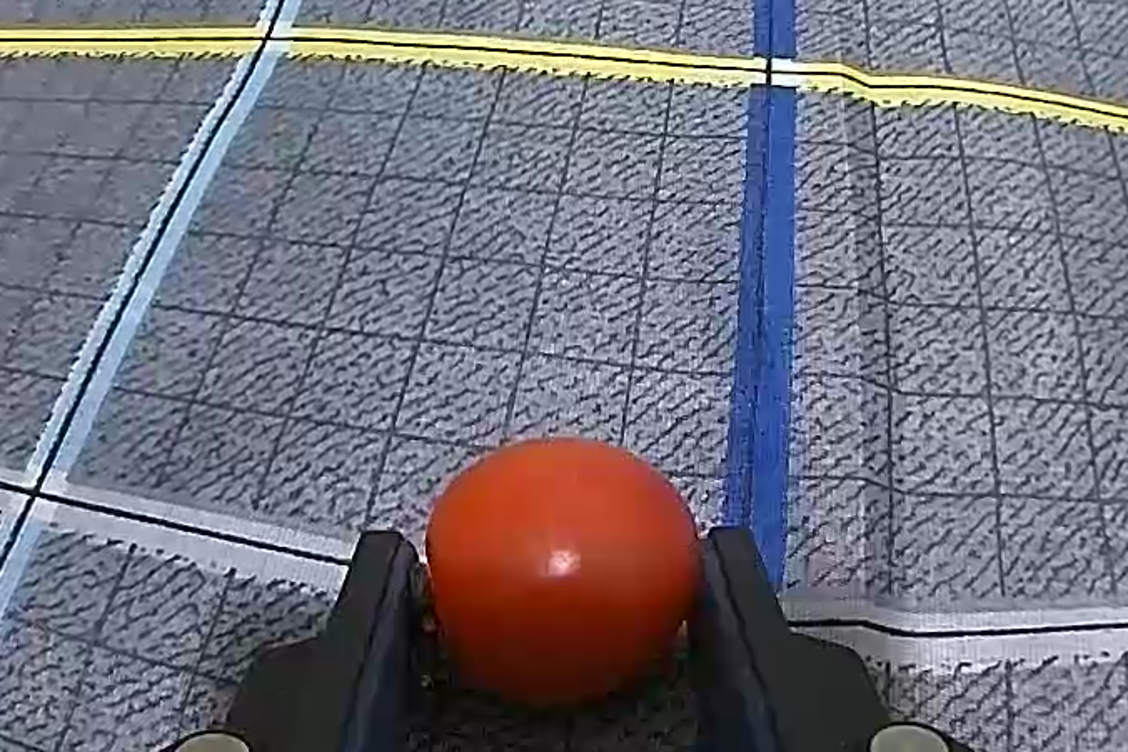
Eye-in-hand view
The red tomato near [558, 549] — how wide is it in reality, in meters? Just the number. 0.029
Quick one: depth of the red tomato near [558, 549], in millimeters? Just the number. 102
